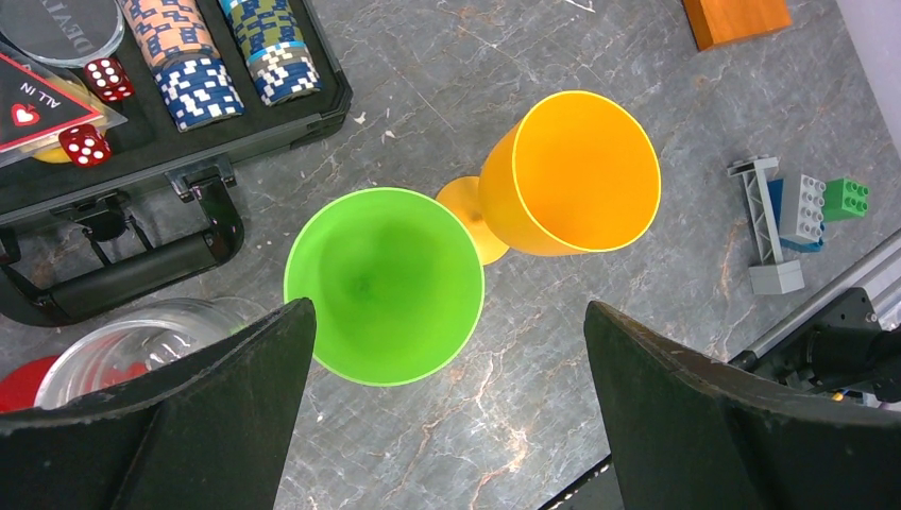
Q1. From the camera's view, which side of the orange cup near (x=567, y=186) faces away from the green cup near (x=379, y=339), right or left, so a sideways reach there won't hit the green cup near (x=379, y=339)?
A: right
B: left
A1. A: right

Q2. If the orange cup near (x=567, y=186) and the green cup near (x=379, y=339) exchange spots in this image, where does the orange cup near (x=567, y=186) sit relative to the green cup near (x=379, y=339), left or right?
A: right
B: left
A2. B: left

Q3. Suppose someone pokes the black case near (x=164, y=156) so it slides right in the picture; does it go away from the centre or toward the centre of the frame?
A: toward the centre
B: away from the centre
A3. A: toward the centre

